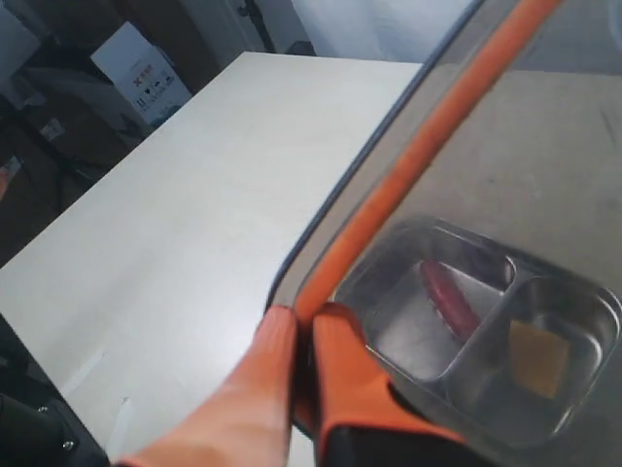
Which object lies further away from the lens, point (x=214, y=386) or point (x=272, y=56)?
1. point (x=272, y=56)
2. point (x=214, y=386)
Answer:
1.
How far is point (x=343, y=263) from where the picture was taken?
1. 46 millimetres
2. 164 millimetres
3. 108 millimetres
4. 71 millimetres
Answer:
3.
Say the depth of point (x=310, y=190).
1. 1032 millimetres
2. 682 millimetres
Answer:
2.
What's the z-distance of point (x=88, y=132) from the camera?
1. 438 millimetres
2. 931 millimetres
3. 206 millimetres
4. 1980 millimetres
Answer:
4.
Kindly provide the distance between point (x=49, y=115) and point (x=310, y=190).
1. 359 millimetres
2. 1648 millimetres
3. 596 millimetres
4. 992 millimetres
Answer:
2.
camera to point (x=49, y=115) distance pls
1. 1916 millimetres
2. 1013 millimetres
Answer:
1.
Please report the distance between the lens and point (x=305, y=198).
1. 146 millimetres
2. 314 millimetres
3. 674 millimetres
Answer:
3.
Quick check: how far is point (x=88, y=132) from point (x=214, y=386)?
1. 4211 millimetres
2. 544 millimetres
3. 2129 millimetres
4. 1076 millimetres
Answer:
3.
